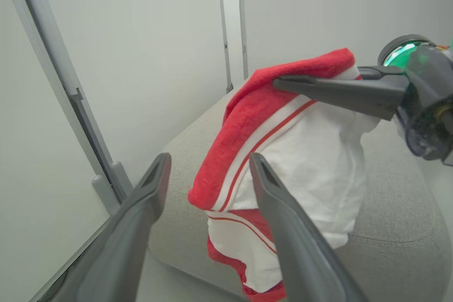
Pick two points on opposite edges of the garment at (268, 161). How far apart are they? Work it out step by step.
Actual size ~ 12.8 cm
Edges: (216, 138), (361, 202)
Size in the image = sqrt((361 - 216)**2 + (202 - 138)**2) = 158 px
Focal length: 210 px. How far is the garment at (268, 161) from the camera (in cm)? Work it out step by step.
Depth = focal length * actual size / size in the image = 210 * 12.8 / 158 = 17.0 cm
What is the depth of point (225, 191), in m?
0.176
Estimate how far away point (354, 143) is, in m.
0.159
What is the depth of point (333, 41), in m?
1.138
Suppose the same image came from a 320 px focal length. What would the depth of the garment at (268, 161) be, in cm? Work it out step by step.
Depth = focal length * actual size / size in the image = 320 * 12.8 / 158 = 25.9 cm
